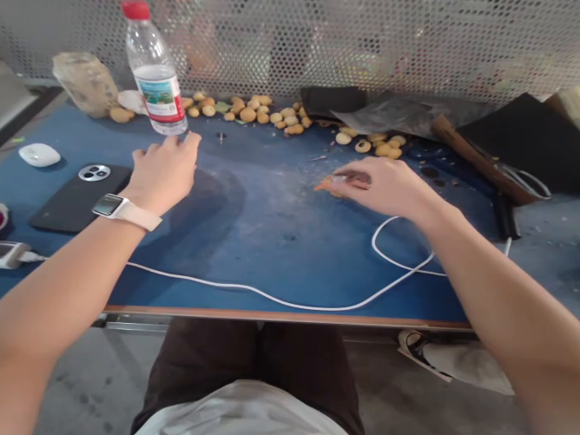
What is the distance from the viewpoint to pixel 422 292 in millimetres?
348

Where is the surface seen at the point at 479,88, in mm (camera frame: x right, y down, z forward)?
(448, -409, 738)

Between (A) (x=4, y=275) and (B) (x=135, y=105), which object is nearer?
(A) (x=4, y=275)

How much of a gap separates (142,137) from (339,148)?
36.8cm

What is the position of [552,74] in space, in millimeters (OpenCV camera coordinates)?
(595, -433, 727)

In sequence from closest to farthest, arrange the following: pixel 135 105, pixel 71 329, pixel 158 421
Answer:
pixel 71 329 → pixel 158 421 → pixel 135 105

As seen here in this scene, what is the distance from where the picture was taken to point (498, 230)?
44.7cm

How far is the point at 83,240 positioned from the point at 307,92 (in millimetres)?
543

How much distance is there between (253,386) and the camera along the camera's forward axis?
423mm

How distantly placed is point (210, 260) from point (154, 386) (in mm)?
362

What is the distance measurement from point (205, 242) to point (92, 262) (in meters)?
0.13

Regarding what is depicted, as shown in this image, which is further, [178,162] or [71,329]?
[178,162]

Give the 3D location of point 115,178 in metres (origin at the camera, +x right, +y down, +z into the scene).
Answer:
(-0.269, -0.080, 0.391)

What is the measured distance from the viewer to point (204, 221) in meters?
0.37

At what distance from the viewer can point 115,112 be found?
0.48 m

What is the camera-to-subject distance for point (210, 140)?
0.49 meters

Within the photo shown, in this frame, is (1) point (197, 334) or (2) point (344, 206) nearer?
(2) point (344, 206)

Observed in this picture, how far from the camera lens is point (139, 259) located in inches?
12.34

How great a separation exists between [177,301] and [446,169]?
52.0cm

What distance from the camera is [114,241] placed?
0.27 meters

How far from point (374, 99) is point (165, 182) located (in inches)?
18.61

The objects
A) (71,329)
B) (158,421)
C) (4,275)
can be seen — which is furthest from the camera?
(158,421)

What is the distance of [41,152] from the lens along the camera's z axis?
0.39 metres
